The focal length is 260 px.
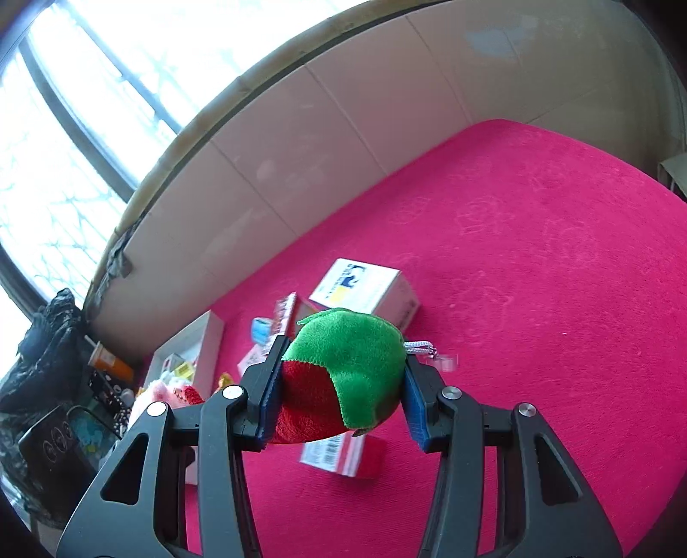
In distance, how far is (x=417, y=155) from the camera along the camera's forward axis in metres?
0.425

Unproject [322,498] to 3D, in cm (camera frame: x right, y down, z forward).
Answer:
(-1.6, 17.6, 16.5)

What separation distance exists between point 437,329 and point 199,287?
51.1 centimetres

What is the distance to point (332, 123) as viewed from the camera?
1.229ft

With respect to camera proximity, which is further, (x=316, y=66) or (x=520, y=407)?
(x=316, y=66)

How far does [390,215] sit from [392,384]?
31.1cm

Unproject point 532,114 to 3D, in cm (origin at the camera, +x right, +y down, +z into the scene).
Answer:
(40.8, -36.3, 37.0)

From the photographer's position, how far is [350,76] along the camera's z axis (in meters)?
0.327

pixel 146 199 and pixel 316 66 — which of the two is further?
pixel 146 199

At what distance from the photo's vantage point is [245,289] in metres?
0.503

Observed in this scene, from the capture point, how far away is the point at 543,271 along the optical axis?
180mm

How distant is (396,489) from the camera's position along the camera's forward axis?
14.4 centimetres

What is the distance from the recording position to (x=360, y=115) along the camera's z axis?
0.371 meters

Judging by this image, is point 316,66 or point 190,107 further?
point 190,107

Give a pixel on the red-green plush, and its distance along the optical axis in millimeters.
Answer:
[343, 378], 90 millimeters

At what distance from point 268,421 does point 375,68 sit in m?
0.468

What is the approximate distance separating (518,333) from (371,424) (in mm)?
147

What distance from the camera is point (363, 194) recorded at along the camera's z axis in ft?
1.515
